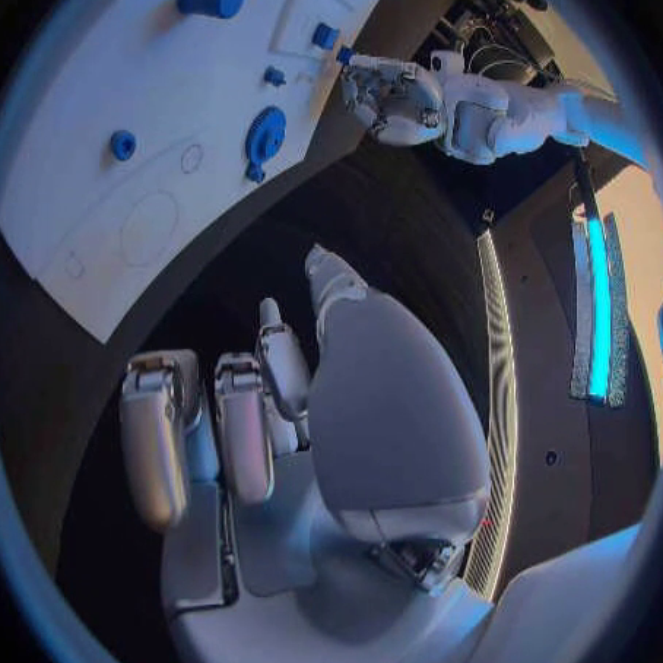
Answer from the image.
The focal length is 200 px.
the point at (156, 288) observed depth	17.5 cm
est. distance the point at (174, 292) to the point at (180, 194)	13.2 cm
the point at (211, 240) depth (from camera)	24.4 cm
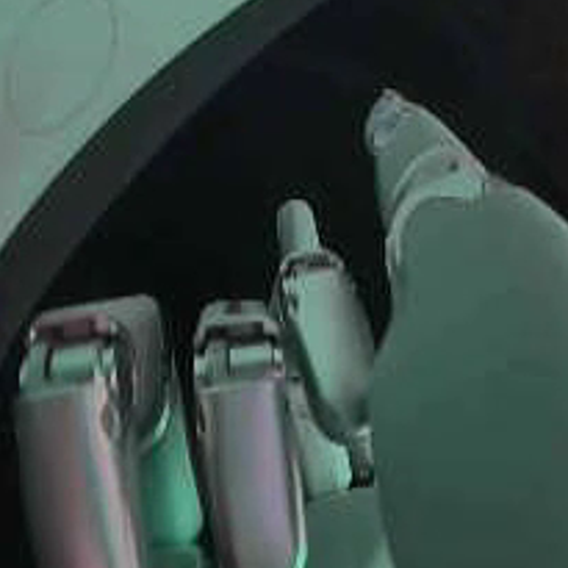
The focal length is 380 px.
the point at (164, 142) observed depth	31.0 cm
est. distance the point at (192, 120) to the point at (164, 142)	3.1 cm
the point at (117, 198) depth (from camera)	29.3 cm
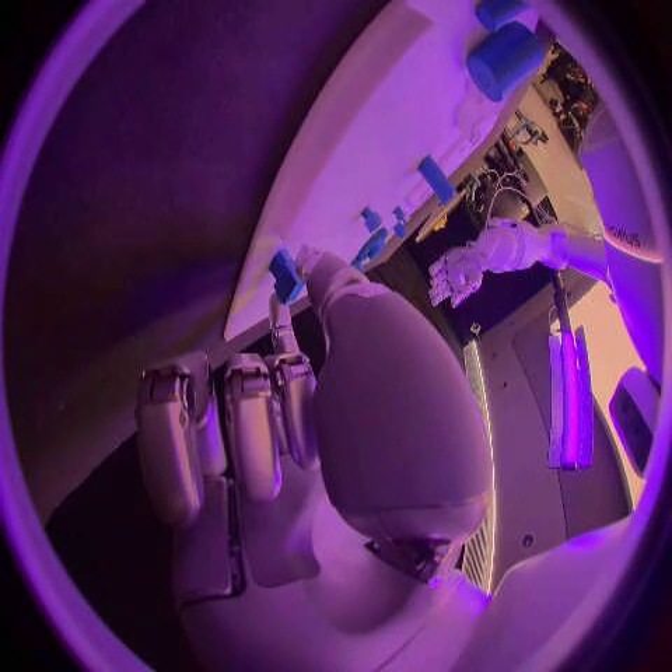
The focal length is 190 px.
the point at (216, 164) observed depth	5.4 cm
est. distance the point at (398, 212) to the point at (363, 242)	6.5 cm
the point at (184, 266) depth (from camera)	7.9 cm
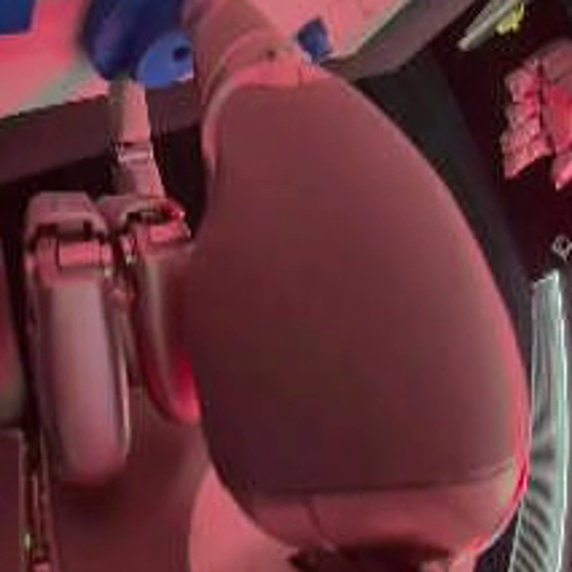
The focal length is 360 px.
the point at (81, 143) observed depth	18.7 cm
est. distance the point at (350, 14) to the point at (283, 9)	9.9 cm
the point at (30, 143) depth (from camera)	14.6 cm
